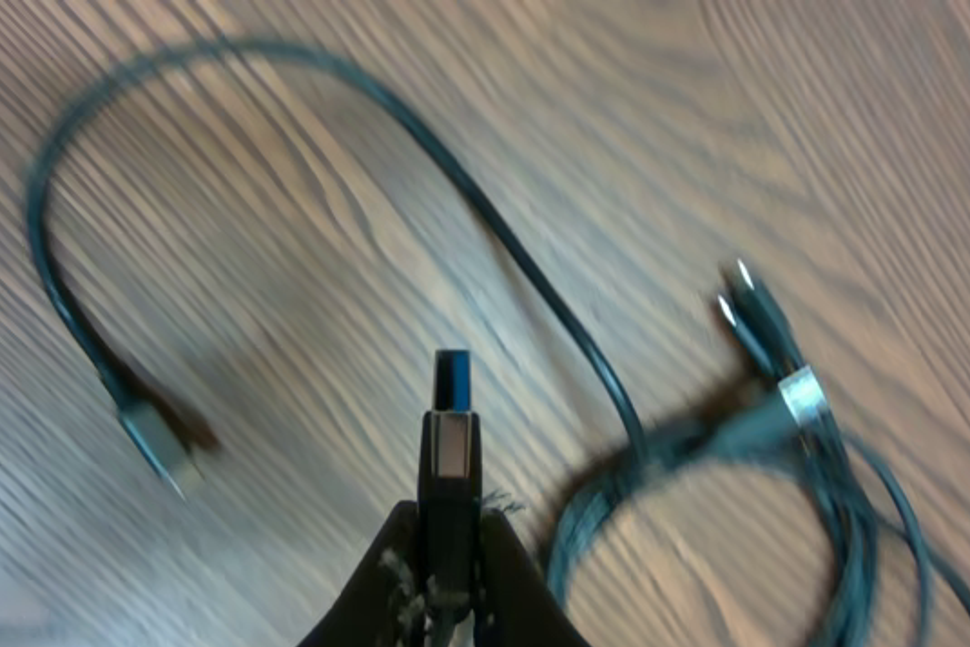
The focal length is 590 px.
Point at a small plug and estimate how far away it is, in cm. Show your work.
Position in the image: (149, 428)
Edge pixels: (131, 405), (191, 489)
Apparent size = √((191 - 131)² + (489 - 405)²) = 103 px
Physical size ≈ 3.2 cm
Distance from the camera = focal length · physical size / apparent size = 590 · 3.2 / 103 = 18.3 cm
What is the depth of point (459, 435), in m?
0.09
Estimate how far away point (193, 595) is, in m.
0.19
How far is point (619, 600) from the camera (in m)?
0.22
